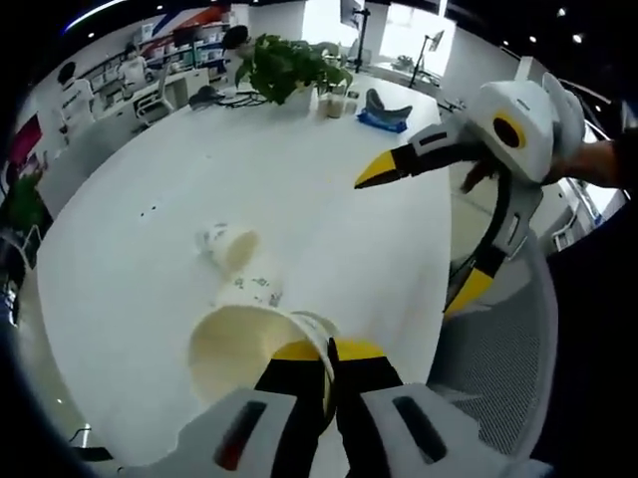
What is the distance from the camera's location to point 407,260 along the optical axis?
340 mm

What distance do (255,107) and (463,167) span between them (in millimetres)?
2662

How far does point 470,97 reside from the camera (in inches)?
119.37

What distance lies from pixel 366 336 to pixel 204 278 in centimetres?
25.2

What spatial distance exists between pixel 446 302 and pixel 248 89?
1.204 metres

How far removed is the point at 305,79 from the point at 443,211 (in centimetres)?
56.9

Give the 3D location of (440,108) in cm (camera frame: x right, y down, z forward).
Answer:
(254.4, -286.1, 347.0)

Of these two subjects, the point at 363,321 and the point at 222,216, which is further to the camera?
the point at 222,216

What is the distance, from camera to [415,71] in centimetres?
193.2

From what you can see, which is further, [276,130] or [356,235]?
[276,130]

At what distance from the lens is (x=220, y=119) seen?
61.0 centimetres

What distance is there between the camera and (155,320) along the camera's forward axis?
0.227 metres

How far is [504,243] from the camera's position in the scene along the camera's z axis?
119 millimetres

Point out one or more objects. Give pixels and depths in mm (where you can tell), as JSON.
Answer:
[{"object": "potted plant", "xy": [289, 65], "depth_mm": 454}, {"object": "white paper cup", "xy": [244, 354]}]

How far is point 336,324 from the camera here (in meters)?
0.268

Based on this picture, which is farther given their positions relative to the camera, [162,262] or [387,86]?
[387,86]

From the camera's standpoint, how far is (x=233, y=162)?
45.1 cm

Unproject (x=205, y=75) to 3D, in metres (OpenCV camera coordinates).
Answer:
(-1.702, -2.334, 1.966)
